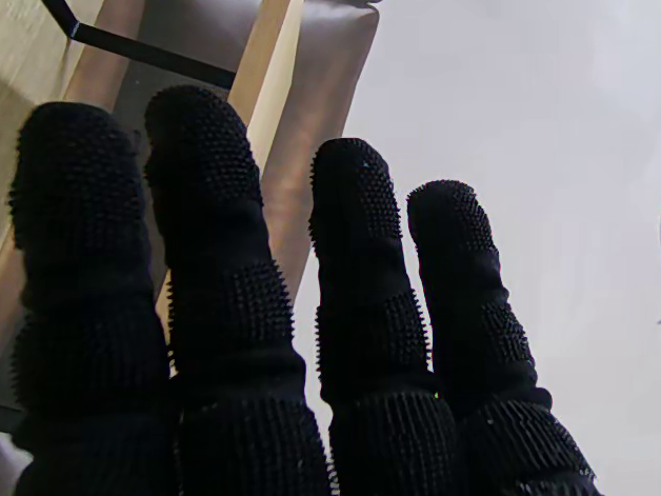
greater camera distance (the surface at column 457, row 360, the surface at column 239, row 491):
The surface at column 457, row 360
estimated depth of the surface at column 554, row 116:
0.498m
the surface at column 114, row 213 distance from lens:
0.083m
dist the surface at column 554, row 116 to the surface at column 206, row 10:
0.319m
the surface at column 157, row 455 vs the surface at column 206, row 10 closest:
The surface at column 157, row 455
